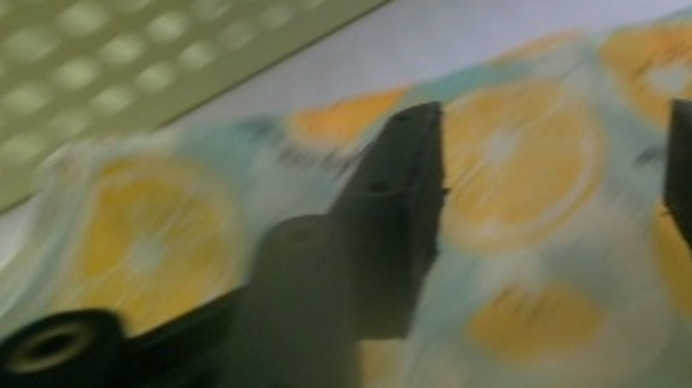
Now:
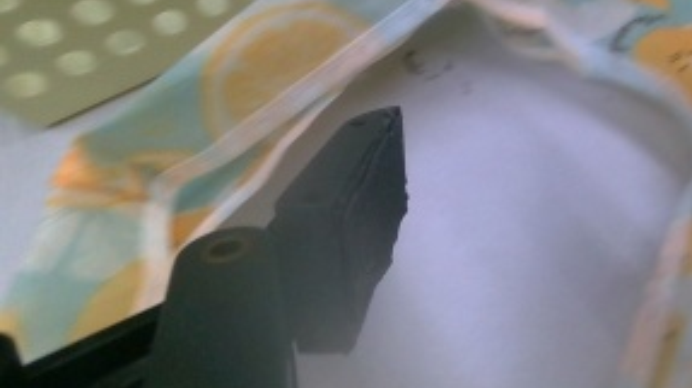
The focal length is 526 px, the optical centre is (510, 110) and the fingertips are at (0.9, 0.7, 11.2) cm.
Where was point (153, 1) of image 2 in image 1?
[89, 82]
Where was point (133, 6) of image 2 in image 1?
[68, 90]
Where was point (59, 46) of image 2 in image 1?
out of view
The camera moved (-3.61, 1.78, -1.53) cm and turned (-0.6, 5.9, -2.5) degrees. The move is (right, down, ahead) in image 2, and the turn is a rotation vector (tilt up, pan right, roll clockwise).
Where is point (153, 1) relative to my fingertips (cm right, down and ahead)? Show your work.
Match in image 1: (89, 82)
Lens distortion: small
With the camera's turn undone = (89, 82) rotated by (0.6, -5.9, 2.5) degrees = (-7, 52)
Parallax in x = -7 - 153 = -160 px
Pixels from centre = -7 - 510 = -517 px
Depth = (focal length · move right - pixels from centre · move ahead) / parallax = (526 · (-3.61) - (-517) · (-1.53)) / (-160) = (-1898.86 - 791.01) / (-160) = -2689.87 / (-160) = 16.8 cm
Right of the camera = (x - centre x) · depth / focal length = (153 - 510) · 16.8 / 526 = -11.4 cm
Down from the camera = (y - centre y) · depth / focal length = (1 - 110) · 16.8 / 526 = -3.5 cm
Offset = (right, down, depth) - fingertips = (-11.4, -3.5, 16.8) - (0.9, 0.7, 11.2) = (-12.3, -4.2, 5.6) cm
If I closed now, would that point be between the fingertips? no
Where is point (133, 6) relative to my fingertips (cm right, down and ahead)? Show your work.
Match in image 1: (68, 90)
Lens distortion: small
With the camera's turn undone = (68, 90) rotated by (0.6, -5.9, 2.5) degrees = (-32, 60)
Parallax in x = -32 - 133 = -165 px
Pixels from centre = -32 - 510 = -542 px
Depth = (focal length · move right - pixels from centre · move ahead) / parallax = (526 · (-3.61) - (-542) · (-1.53)) / (-165) = (-1898.86 - 829.26) / (-165) = -2728.12 / (-165) = 16.5 cm
Right of the camera = (x - centre x) · depth / focal length = (133 - 510) · 16.5 / 526 = -11.8 cm
Down from the camera = (y - centre y) · depth / focal length = (6 - 110) · 16.5 / 526 = -3.3 cm
Offset = (right, down, depth) - fingertips = (-11.8, -3.3, 16.5) - (0.9, 0.7, 11.2) = (-12.7, -4.0, 5.3) cm
If I closed now, would that point be between the fingertips? no
